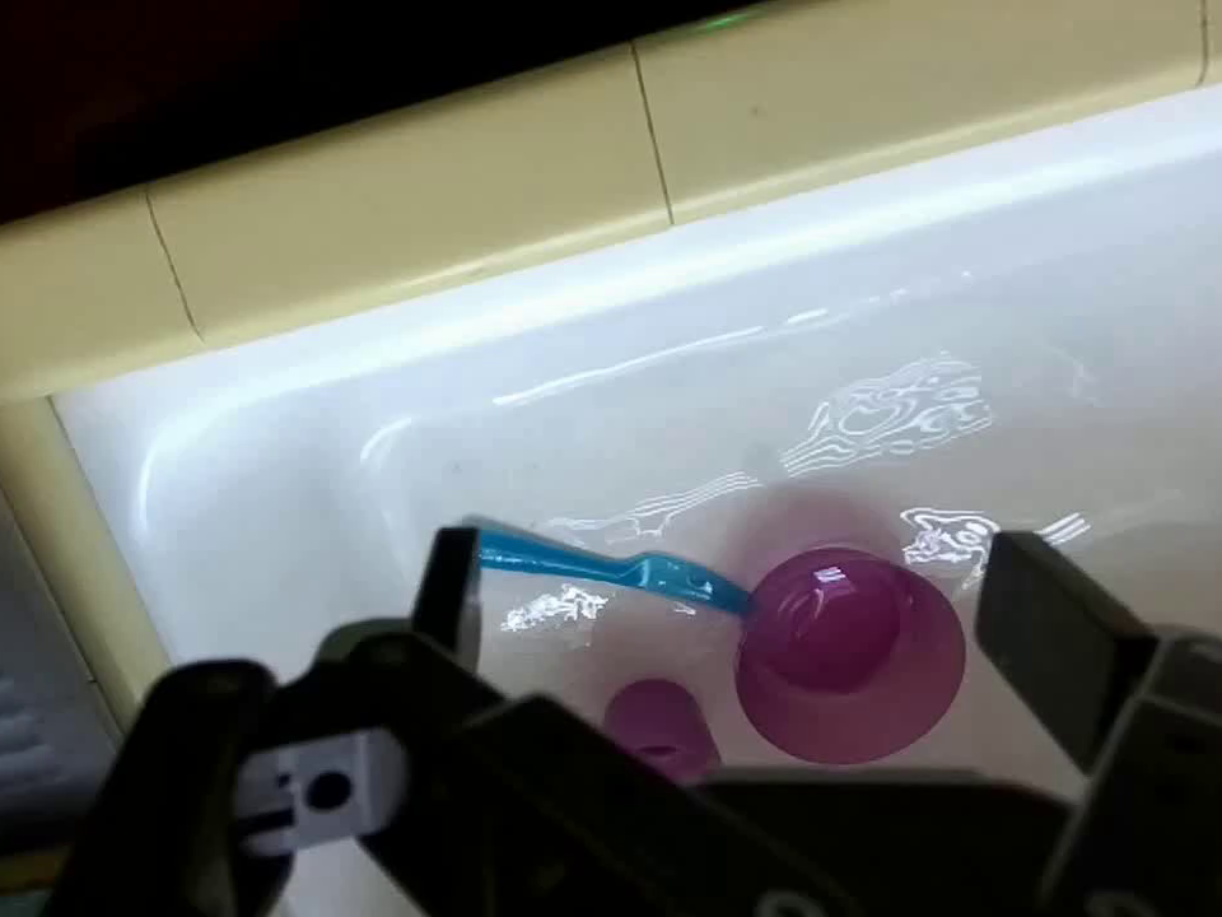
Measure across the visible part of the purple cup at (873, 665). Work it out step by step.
Physical size: about 11.4 cm
Opposite edges: (743, 633), (959, 687)
Size in the image = sqrt((959 - 743)^2 + (687 - 633)^2) = 223 px
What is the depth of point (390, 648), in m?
0.115
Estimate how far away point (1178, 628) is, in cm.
51.8
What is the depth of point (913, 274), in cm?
46.0
